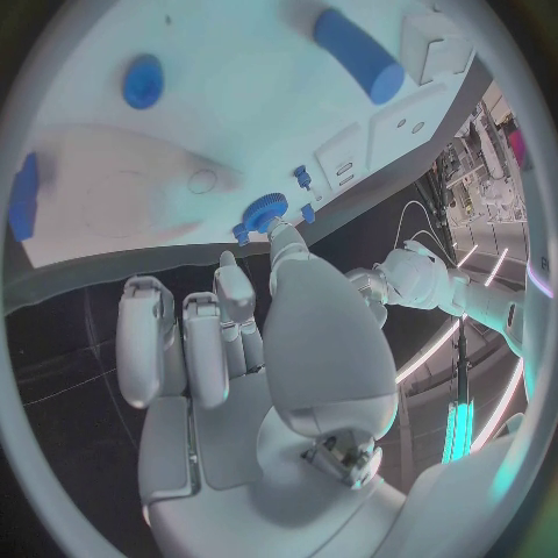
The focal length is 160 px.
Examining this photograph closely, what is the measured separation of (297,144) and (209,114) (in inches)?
3.08

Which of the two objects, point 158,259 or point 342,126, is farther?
point 158,259

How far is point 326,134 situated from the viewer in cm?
11.4

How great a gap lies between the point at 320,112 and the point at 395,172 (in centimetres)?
32.0

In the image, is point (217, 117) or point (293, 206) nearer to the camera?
point (217, 117)

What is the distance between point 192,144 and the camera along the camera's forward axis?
7.3cm

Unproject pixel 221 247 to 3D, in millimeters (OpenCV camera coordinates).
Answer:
(-83, -40, 241)

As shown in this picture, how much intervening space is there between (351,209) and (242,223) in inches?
15.19

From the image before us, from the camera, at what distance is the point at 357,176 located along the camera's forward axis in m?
0.20

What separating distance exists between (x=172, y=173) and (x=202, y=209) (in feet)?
0.18

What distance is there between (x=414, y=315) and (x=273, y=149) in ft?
4.70

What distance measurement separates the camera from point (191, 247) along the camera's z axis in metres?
0.19

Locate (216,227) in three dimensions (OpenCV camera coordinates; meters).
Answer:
(-0.068, -0.050, 0.179)

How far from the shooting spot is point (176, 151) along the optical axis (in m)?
0.07

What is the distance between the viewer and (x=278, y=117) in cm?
8.3

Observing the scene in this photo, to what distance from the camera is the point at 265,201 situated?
16.9cm

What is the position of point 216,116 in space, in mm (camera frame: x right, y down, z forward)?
(-31, -71, 66)

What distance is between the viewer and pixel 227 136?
81 mm

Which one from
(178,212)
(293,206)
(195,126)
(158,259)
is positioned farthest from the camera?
(293,206)

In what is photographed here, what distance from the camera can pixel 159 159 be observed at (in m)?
0.07

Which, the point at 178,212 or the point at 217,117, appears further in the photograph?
the point at 178,212

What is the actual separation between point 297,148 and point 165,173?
105mm

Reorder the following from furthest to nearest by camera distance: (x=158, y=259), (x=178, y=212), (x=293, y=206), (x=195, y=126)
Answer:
1. (x=293, y=206)
2. (x=158, y=259)
3. (x=178, y=212)
4. (x=195, y=126)
